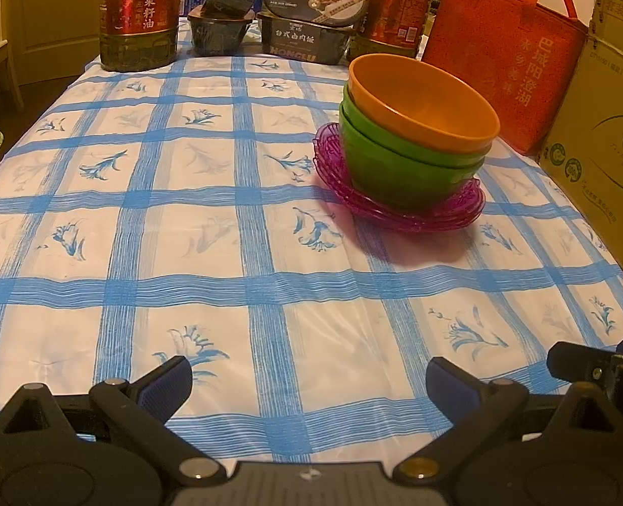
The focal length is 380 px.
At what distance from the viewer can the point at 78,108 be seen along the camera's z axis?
17.84 inches

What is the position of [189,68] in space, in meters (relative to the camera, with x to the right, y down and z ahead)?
(-0.219, -0.335, 0.594)

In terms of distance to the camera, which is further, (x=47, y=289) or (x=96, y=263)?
(x=96, y=263)

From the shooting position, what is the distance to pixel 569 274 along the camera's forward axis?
0.374 meters

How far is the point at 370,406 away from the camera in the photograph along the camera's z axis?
231 millimetres

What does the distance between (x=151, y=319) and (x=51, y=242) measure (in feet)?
0.441

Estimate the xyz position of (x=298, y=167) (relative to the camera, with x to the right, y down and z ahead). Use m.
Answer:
(-0.015, -0.095, 0.410)

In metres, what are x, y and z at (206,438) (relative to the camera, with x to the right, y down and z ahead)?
(-0.063, 0.110, 0.199)

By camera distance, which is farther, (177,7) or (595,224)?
(177,7)

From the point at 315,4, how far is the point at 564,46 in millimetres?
469

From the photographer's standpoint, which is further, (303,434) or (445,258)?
(445,258)

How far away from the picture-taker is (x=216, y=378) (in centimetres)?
22.8

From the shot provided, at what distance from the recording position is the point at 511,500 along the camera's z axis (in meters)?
0.045

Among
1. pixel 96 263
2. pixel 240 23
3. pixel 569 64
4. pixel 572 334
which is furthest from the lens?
pixel 240 23

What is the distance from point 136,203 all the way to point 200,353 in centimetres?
17.3

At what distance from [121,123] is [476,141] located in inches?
16.61

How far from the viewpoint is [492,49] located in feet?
1.877

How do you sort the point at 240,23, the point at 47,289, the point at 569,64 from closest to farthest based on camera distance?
the point at 47,289, the point at 569,64, the point at 240,23

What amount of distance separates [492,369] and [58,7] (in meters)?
2.276

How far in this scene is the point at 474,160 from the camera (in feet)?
0.968

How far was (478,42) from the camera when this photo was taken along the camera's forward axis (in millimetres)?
591

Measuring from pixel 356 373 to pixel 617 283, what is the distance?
394 mm

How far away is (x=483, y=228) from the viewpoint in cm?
39.6
